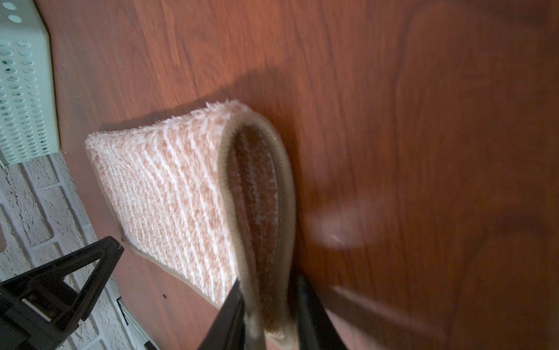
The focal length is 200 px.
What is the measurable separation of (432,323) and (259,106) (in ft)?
0.30

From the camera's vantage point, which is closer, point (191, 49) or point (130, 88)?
point (191, 49)

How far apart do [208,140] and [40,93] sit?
38.2cm

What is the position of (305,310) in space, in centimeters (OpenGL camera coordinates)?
(0.9, -4.5, -7.4)

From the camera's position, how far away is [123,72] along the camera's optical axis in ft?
0.49

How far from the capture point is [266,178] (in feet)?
0.27

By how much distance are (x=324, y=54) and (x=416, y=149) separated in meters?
0.04

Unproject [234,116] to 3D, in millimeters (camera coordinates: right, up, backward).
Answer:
(-17, 20, -73)

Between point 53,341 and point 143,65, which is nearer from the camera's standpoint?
point 143,65

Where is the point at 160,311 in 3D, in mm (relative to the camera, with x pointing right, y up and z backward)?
(-171, -183, -290)

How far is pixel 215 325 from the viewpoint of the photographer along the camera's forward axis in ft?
0.22

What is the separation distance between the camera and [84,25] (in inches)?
6.64

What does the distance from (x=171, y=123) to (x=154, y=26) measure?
0.168 ft

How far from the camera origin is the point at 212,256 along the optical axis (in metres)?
0.12

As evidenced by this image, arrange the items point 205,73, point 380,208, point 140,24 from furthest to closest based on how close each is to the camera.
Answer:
point 140,24
point 205,73
point 380,208

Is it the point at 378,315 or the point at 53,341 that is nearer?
the point at 378,315

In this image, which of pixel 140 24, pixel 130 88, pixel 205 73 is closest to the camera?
pixel 205 73

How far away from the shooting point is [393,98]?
2.19 inches

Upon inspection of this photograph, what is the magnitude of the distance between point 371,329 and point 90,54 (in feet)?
0.92

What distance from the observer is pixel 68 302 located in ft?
0.63

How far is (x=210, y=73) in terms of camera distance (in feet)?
0.31

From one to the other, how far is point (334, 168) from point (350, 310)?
0.06 metres

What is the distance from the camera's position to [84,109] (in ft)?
0.78
